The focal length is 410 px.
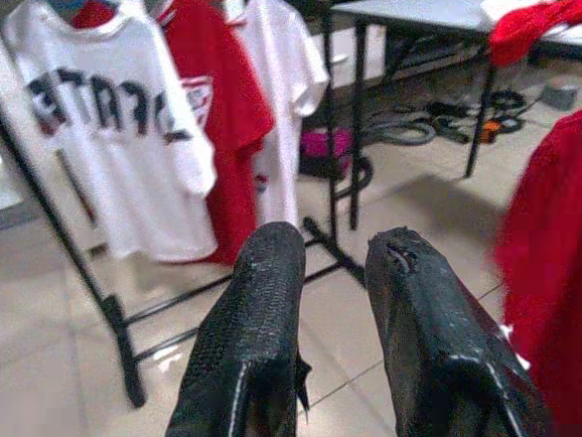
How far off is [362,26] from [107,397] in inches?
41.37

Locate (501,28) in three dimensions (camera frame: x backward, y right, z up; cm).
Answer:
(-64.4, 34.3, 30.9)

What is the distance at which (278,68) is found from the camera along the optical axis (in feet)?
2.576

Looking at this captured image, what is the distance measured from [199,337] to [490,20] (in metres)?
0.812

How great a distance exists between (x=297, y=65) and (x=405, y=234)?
751 mm

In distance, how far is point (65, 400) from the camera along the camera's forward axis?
3.119ft

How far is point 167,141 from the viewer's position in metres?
0.716

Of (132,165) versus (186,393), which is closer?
(186,393)

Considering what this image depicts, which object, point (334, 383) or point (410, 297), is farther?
point (334, 383)

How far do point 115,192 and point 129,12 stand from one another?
0.369 meters

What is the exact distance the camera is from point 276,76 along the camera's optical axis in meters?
0.787

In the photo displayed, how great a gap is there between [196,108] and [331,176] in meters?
0.477

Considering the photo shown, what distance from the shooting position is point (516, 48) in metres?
0.621

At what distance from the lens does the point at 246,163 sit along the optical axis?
2.732ft

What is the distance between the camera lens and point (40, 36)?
2.255ft

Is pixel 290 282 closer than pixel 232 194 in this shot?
Yes

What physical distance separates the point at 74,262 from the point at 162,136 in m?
0.364

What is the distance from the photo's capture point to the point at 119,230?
0.909 meters

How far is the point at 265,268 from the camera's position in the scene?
0.245 ft

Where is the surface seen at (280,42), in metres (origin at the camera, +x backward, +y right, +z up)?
(-0.763, -0.020, 0.330)

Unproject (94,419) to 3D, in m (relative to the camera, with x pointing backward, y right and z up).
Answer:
(-0.910, -0.430, -0.440)

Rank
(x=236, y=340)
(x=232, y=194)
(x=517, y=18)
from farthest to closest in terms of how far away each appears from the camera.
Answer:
(x=232, y=194), (x=517, y=18), (x=236, y=340)

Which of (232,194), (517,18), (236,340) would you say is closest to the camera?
(236,340)
